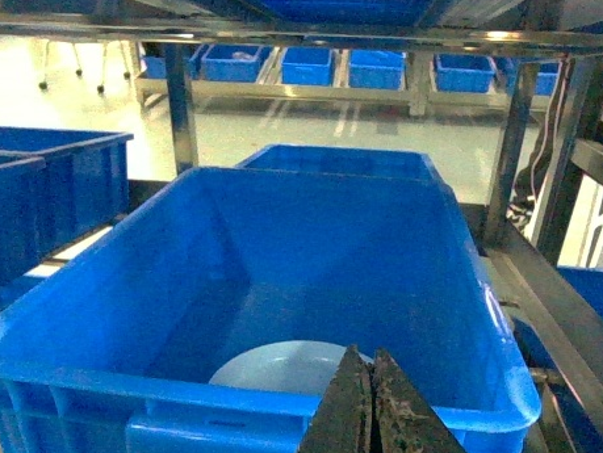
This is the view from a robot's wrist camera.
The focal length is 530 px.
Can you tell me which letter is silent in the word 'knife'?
The letter K

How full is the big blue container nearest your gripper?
Nearly empty

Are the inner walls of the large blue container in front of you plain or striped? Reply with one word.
Plain

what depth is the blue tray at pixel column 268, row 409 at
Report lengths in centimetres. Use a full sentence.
The blue tray at pixel column 268, row 409 has a depth from the camera of 25.2 centimeters.

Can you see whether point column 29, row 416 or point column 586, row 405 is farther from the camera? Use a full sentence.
Measured from the camera, the farther of point column 29, row 416 and point column 586, row 405 is point column 586, row 405.

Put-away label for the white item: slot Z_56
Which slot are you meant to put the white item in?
It should go in slot Z_56.

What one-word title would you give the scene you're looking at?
Bins

